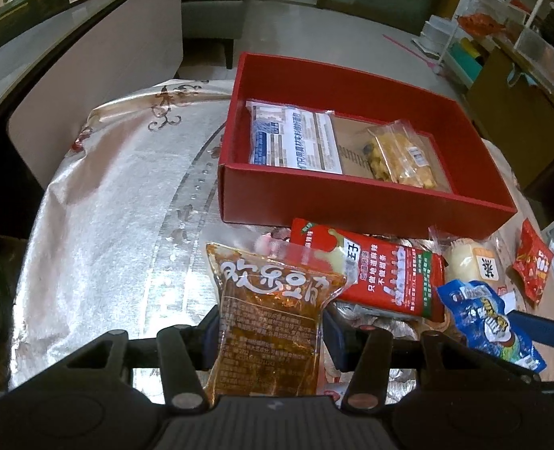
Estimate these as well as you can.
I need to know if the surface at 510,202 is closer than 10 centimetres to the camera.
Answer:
No.
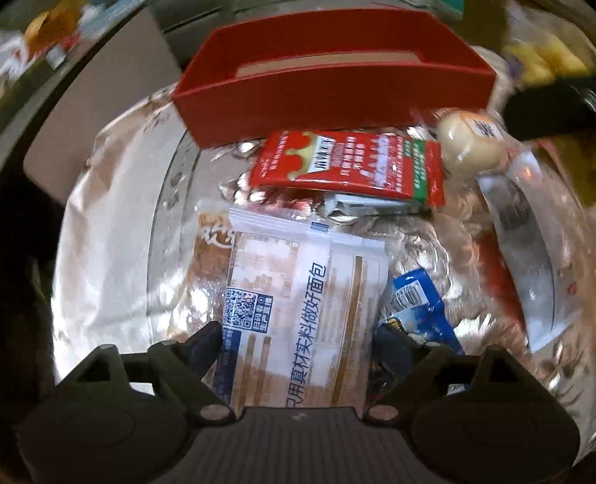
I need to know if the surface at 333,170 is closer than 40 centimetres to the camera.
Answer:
Yes.
